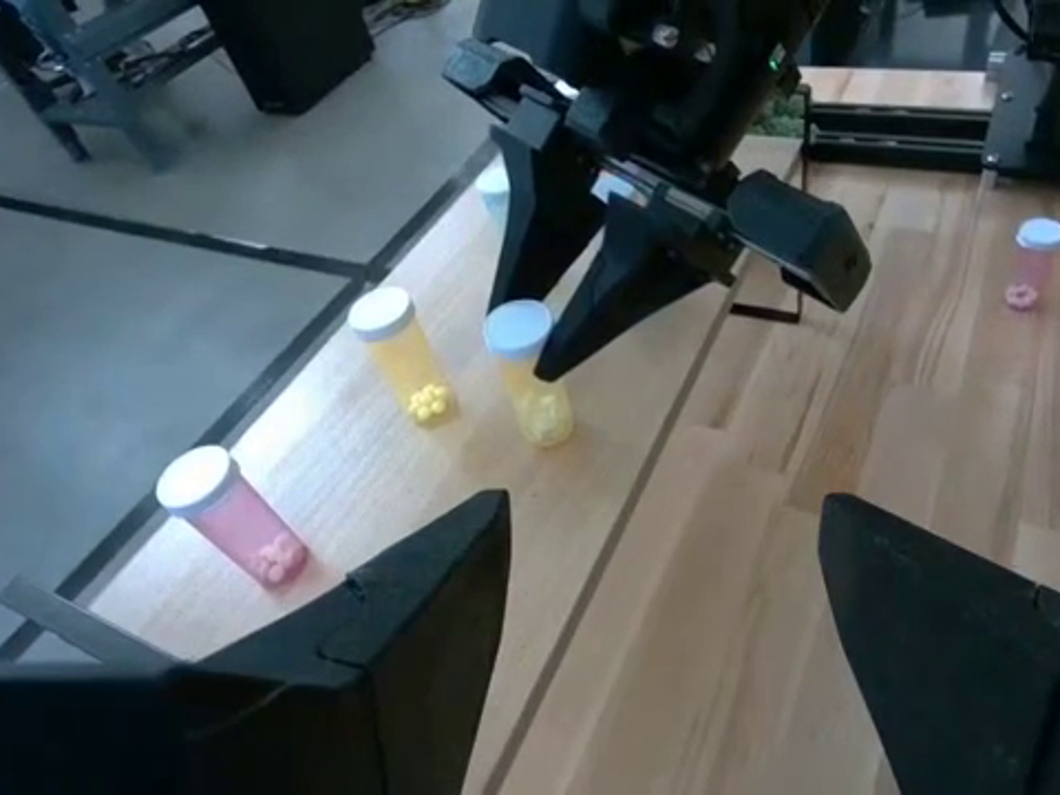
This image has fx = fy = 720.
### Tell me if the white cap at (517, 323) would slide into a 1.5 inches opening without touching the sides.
Yes

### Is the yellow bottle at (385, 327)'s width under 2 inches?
Yes

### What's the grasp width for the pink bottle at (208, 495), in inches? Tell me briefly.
Probably around 0.9 inches.

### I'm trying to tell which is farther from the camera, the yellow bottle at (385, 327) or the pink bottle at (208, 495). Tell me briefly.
The yellow bottle is more distant.

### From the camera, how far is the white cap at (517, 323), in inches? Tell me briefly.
That's 10.6 inches.

